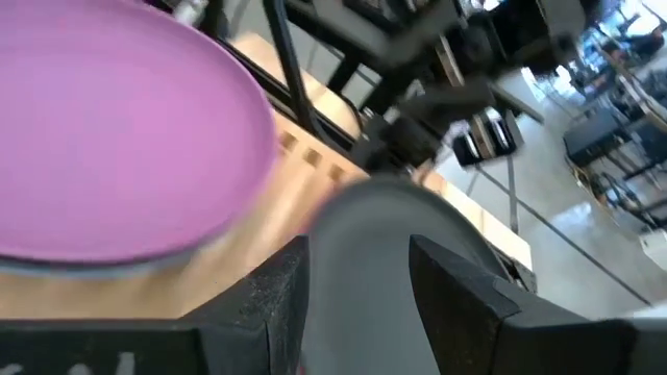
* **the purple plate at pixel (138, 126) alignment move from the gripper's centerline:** 129mm left; 19mm up.
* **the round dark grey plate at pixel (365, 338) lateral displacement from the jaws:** 12mm right.
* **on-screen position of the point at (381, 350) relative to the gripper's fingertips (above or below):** Below.
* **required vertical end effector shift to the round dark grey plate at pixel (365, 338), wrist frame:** 109mm down.
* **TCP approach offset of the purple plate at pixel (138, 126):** 113mm.
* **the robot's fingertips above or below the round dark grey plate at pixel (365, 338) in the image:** Above.
